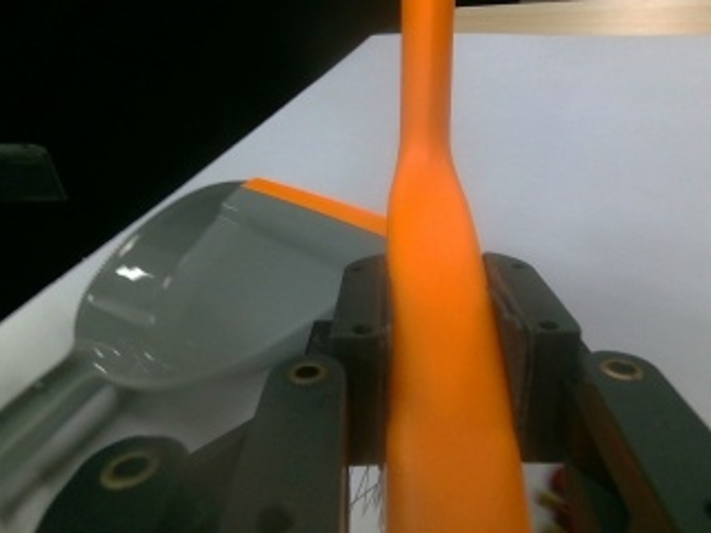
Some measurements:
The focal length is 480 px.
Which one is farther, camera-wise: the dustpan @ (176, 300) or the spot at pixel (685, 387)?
I think the dustpan @ (176, 300).
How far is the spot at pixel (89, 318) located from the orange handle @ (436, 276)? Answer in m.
That's roughly 0.222 meters.
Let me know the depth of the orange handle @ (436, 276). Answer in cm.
I'd estimate 9.1 centimeters.
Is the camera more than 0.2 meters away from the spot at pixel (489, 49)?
Yep
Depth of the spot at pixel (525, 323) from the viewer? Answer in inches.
3.0 inches or so.
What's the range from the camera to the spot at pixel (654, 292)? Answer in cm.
17.3 centimeters or so.
